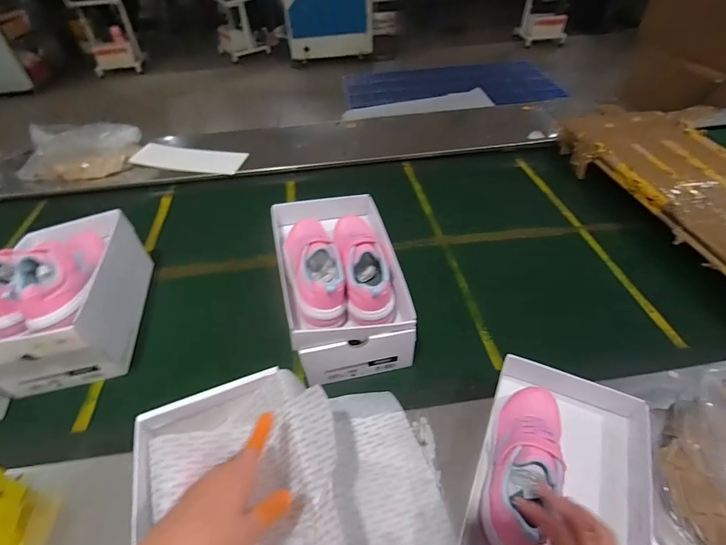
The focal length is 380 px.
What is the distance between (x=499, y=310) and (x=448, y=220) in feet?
1.378

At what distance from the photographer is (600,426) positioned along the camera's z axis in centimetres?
58.1

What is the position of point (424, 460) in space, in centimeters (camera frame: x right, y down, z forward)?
(8.7, 26.6, 53.9)

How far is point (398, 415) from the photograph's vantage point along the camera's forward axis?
0.588 meters

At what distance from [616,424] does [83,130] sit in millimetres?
1482

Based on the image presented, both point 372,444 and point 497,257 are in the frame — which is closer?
point 372,444

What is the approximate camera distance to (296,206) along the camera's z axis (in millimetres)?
731

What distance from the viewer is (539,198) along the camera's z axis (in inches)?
45.08

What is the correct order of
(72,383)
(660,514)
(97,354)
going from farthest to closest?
(72,383) > (97,354) > (660,514)

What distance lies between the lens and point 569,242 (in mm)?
950

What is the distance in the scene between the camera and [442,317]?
29.99 inches

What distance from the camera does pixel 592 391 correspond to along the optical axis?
0.607 meters

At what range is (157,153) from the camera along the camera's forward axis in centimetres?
119.5

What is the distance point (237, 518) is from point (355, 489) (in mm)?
210

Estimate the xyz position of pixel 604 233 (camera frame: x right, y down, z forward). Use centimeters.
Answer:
(64.2, -10.2, 100.7)

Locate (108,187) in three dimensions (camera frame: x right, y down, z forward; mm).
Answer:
(-767, -255, 1145)

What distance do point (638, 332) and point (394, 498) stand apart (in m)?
0.637

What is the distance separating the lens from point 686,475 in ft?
1.590

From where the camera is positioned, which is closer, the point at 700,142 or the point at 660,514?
the point at 660,514

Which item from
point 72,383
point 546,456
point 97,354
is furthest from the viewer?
point 72,383

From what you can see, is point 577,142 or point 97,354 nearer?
point 97,354

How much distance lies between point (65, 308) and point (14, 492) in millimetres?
251

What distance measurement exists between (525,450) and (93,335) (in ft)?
2.108
